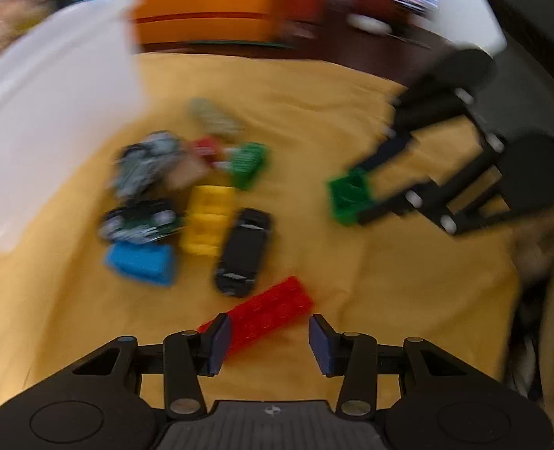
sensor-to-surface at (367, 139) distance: 268mm
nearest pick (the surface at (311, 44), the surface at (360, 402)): the surface at (360, 402)
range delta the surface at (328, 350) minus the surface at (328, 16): -358mm
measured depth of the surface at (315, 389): 160mm
